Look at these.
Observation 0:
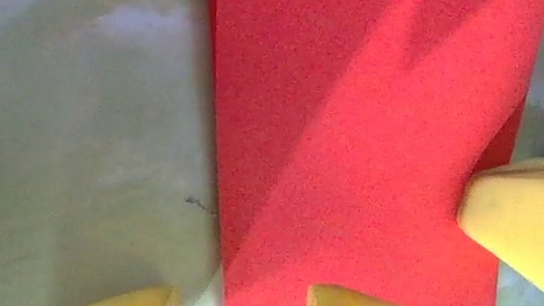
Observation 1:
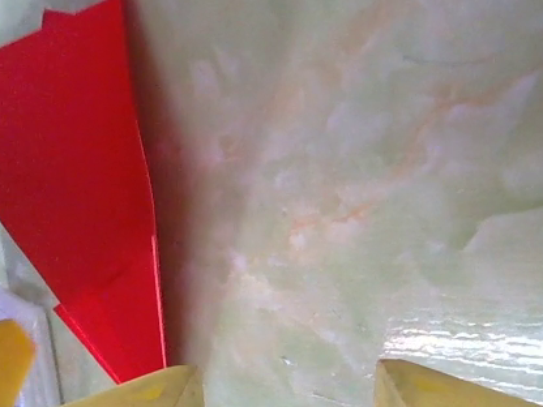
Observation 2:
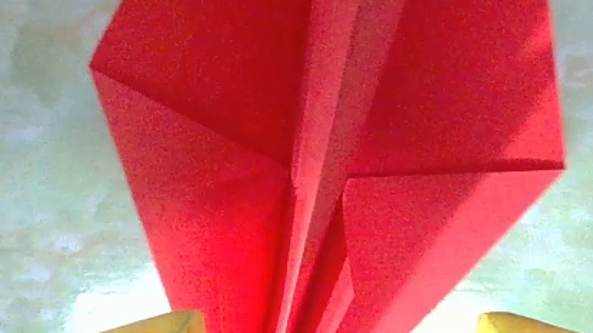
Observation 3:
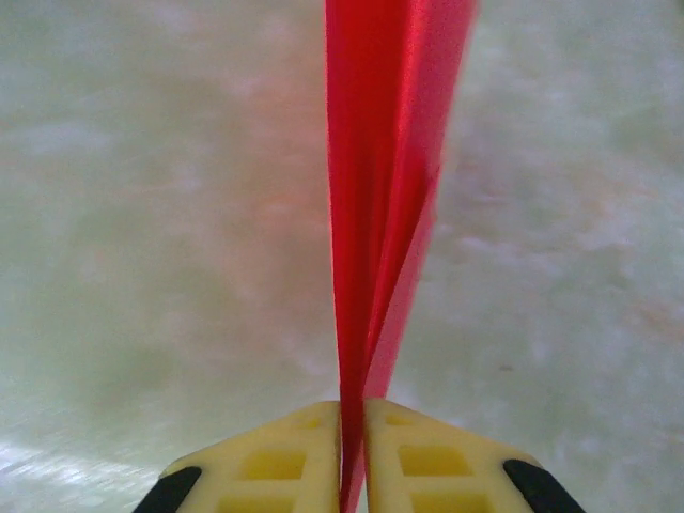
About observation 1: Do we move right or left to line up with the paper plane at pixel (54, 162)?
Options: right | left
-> left
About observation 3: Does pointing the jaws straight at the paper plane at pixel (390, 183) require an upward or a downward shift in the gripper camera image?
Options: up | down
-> up
